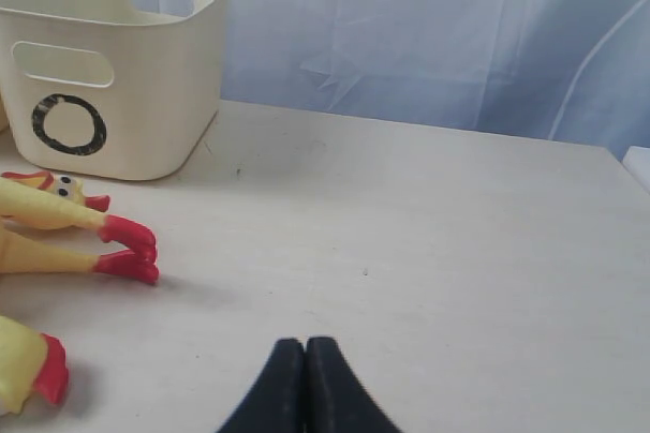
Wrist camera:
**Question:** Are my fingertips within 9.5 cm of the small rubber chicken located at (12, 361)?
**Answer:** No

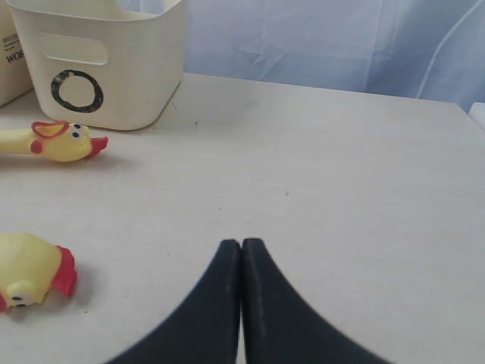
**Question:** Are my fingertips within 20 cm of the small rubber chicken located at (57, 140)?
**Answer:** No

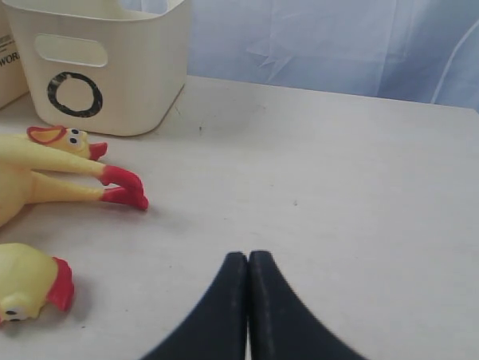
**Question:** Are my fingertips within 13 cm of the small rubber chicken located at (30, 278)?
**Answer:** No

